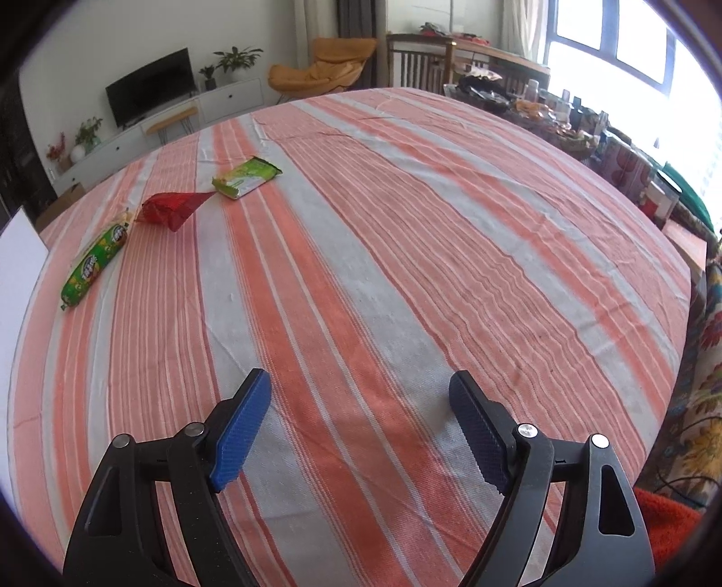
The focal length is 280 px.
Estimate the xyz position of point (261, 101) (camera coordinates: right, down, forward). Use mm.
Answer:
(-910, -1862, 2039)

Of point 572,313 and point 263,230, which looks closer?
point 572,313

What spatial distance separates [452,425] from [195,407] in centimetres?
12.2

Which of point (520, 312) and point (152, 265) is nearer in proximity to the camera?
point (520, 312)

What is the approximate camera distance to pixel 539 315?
0.452 ft

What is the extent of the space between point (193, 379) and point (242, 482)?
0.195 feet

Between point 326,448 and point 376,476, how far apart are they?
0.94 inches

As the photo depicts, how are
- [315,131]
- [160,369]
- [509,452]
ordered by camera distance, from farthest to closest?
[315,131]
[160,369]
[509,452]

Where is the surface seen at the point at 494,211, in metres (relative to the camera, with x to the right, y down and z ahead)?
(0.110, -0.070, 0.198)

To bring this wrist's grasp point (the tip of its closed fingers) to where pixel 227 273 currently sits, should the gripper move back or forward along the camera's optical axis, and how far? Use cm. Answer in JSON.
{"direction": "forward", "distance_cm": 3.7}

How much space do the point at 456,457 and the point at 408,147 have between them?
0.292m

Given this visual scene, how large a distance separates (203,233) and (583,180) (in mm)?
442

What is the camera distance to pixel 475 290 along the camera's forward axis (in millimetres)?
150

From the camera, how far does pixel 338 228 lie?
7.35 inches

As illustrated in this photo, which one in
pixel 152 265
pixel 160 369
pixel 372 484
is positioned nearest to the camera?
pixel 372 484

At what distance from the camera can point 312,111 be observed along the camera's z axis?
15.48 inches

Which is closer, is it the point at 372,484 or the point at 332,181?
the point at 372,484

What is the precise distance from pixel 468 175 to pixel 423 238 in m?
0.113

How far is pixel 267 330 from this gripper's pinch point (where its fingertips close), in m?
0.053

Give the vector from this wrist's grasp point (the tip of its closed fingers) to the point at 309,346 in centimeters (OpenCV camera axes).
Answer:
(-2.5, -1.3, 0.4)

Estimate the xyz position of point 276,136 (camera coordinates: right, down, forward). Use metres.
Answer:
(-0.109, -0.218, 0.318)

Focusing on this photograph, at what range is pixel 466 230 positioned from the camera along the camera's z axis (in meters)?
0.184

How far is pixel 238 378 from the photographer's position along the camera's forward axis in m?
0.123

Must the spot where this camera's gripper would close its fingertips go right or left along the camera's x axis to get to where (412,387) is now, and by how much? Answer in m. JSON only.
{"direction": "right", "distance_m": 0.024}

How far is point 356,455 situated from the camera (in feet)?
0.332

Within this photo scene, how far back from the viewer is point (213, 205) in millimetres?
218

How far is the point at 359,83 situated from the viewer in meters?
1.904
